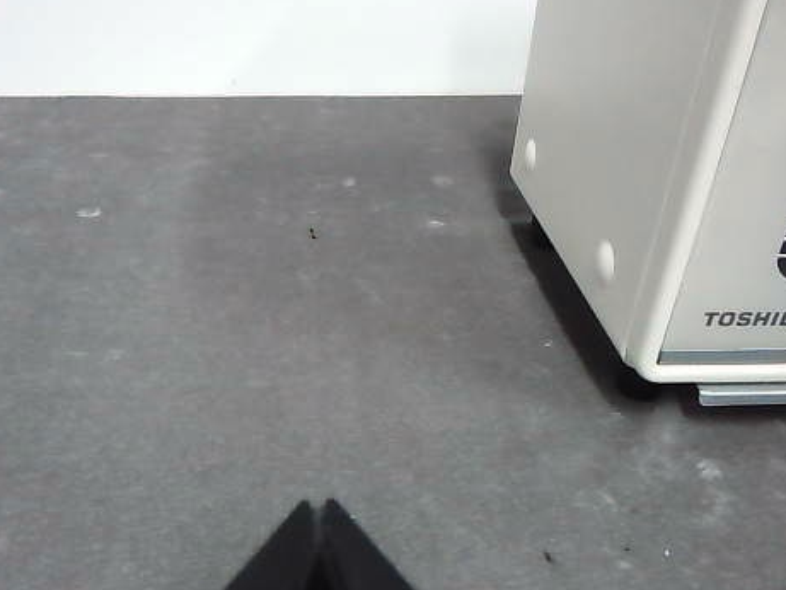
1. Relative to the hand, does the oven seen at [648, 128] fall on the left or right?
My answer: right.
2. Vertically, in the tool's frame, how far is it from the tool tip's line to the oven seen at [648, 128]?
It's 42 mm up.
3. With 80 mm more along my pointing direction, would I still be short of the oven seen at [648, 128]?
Yes
